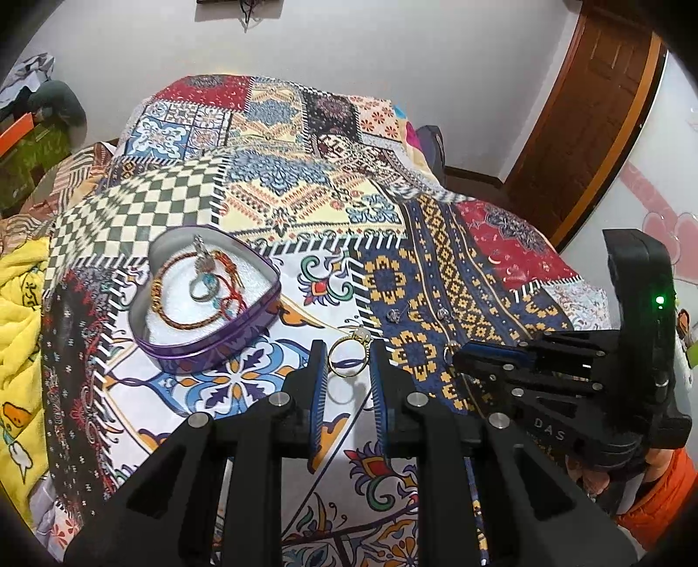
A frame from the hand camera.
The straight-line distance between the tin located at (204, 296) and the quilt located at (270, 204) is 11 cm.
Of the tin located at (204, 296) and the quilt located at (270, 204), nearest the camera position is the tin.
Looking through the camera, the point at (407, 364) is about 18 cm away.
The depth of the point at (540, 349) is 15 cm.
